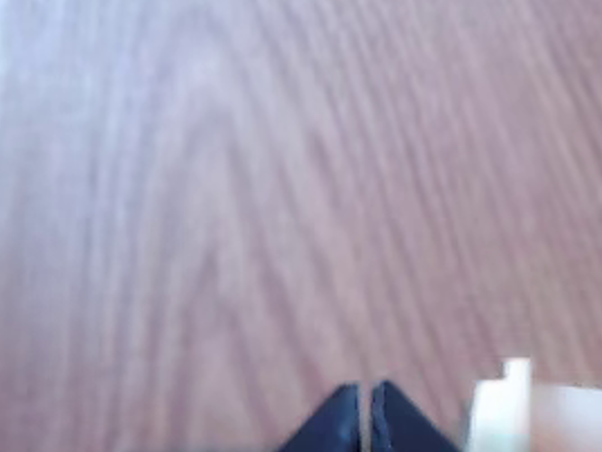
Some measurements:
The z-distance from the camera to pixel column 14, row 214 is 23 centimeters.
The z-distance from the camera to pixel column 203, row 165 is 22 centimeters.
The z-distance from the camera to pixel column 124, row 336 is 21 centimeters.
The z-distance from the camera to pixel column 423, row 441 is 11 centimeters.
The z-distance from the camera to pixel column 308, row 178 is 21 centimeters.
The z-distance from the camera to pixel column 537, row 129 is 19 centimeters.
